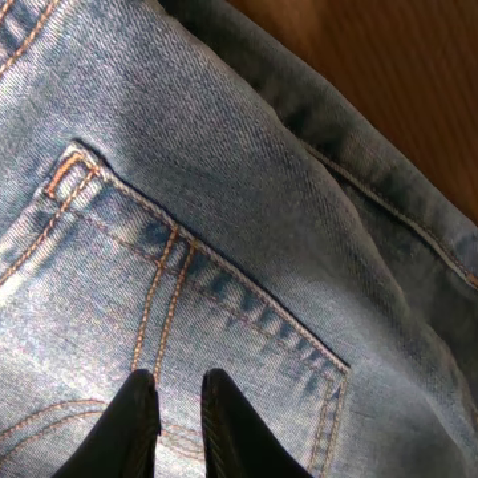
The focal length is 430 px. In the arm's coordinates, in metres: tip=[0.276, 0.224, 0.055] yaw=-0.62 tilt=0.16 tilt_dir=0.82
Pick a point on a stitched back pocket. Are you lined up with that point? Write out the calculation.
Stitched back pocket: pixel (149, 292)
Where the gripper would land: (175, 331)
Error right in the image ≈ -0.007 m
Error up in the image ≈ 0.013 m
Image right, in the arm's axes = (cos(yaw), sin(yaw)) = (cos(-0.62), sin(-0.62)) = (0.814, -0.581)
Image up, in the arm's axes = (-sin(yaw), cos(yaw)) = (0.581, 0.814)
Move = error right * image right + error up * image up = -0.007 * (0.814, -0.581) + 0.013 * (0.581, 0.814) = (0.002, 0.015) m
Goal = tip + move = (0.276, 0.224) + (0.002, 0.015) = (0.278, 0.239) m
Distance to move = sqrt(0.002^2 + 0.015^2) = 0.015 m
Lined up (within 0.02 m)? 0.015 < 0.02, so yes
